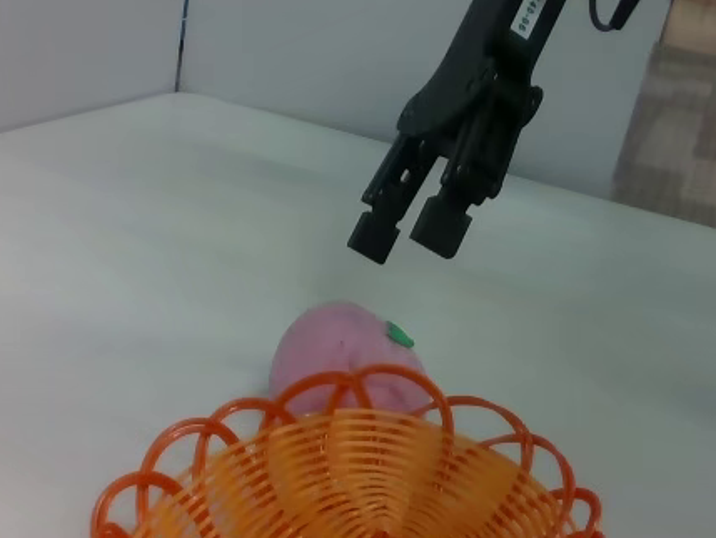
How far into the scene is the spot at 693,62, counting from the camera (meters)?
About 3.940 m.
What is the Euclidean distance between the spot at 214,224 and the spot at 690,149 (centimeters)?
Best guess: 244.2 cm.
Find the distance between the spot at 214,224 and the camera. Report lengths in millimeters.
Depth: 574 mm.
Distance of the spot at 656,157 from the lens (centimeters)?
I'd estimate 262.1 cm.
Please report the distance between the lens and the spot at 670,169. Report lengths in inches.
99.8 in from the camera.
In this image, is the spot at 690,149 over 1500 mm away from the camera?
yes
